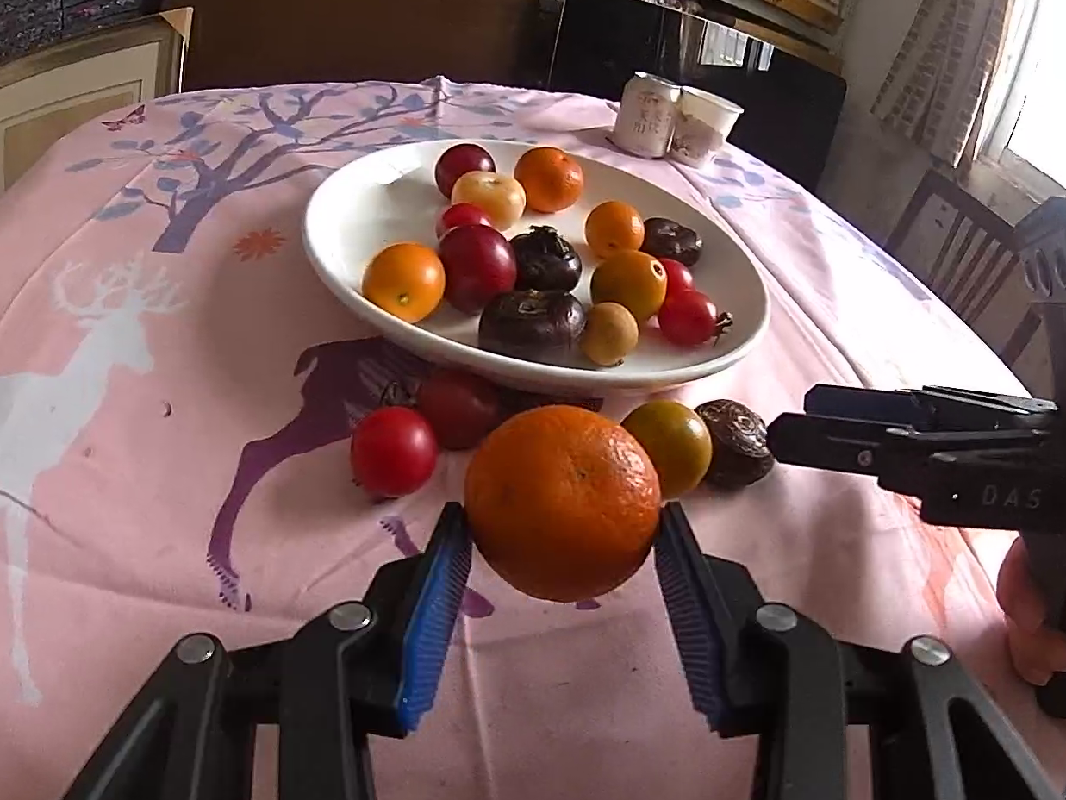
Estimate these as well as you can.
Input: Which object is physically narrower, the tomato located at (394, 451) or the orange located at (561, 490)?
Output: tomato
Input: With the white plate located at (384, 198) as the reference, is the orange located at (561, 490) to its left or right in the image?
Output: right
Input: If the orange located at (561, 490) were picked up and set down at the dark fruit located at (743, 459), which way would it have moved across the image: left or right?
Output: right
